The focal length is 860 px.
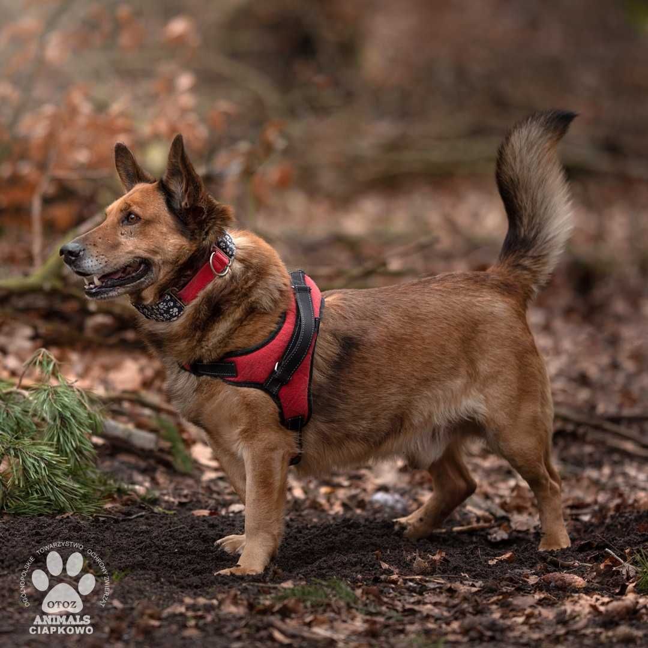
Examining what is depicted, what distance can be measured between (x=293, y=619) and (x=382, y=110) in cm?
1558

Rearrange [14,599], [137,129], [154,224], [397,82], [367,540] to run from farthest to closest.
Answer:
[397,82] → [137,129] → [367,540] → [154,224] → [14,599]

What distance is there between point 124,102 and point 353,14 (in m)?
10.1

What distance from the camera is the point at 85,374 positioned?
7148mm

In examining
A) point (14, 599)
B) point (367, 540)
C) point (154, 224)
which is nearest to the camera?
point (14, 599)

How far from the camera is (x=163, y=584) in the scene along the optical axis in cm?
412

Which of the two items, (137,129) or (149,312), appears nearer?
(149,312)

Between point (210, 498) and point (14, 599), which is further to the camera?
point (210, 498)

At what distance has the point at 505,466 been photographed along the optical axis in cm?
734

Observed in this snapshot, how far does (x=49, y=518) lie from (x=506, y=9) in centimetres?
1724

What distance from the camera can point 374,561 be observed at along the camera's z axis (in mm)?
4688

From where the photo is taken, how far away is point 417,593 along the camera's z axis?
427 centimetres

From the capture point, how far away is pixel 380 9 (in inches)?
725

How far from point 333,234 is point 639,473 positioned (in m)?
5.24

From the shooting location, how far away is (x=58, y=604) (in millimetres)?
3730

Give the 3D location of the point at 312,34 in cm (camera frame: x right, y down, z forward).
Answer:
(-24, -596, 1770)

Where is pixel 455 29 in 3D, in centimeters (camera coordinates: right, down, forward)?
(284, -639, 1862)

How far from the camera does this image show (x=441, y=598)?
4.19m

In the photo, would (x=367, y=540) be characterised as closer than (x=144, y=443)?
Yes

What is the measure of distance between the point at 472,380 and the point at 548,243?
107 centimetres

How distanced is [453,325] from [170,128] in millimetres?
4904

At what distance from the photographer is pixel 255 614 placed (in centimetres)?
375

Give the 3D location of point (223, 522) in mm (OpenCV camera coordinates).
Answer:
(-633, 1253, 5418)
